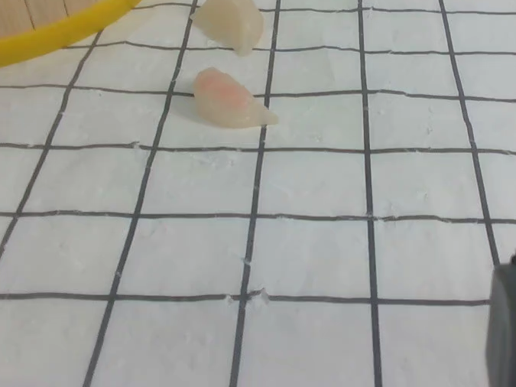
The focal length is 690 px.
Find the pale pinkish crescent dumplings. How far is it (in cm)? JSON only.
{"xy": [228, 104], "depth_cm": 31.4}
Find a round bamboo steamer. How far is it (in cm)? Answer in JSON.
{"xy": [8, 5], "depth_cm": 34.0}
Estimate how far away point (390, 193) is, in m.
0.289
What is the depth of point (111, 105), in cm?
33.2
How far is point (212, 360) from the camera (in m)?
0.234
